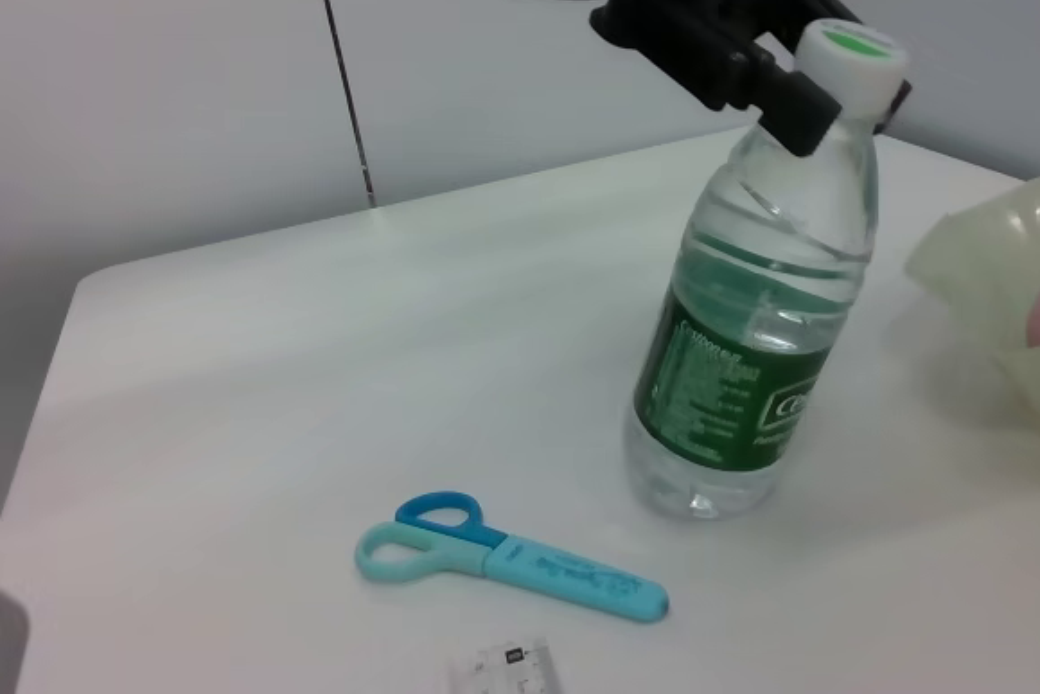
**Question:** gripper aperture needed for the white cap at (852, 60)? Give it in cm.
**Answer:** 3.2cm

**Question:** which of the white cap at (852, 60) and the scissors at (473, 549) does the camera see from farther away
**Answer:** The scissors

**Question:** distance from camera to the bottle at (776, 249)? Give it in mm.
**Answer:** 333mm

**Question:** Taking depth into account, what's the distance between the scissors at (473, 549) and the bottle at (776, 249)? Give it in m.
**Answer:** 0.154m

